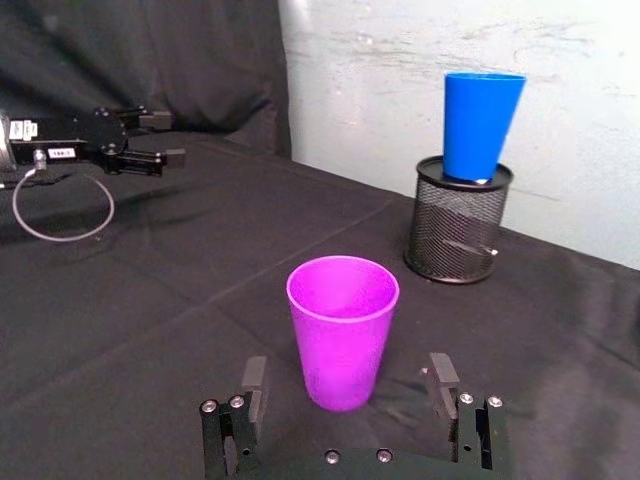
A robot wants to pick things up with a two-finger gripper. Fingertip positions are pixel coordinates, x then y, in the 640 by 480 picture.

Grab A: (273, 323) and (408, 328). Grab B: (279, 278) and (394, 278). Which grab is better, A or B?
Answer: A

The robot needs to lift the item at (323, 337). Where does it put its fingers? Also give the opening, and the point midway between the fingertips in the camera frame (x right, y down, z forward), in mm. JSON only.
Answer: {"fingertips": [[271, 319], [411, 327]], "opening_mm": 84, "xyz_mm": [13, 50, 237]}

